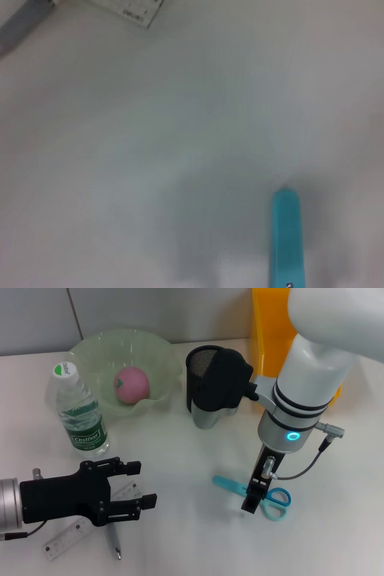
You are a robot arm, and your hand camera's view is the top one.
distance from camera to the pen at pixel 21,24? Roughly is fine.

approximately 206 millimetres

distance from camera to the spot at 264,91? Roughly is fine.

approximately 206 millimetres

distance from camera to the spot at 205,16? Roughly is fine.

approximately 211 millimetres

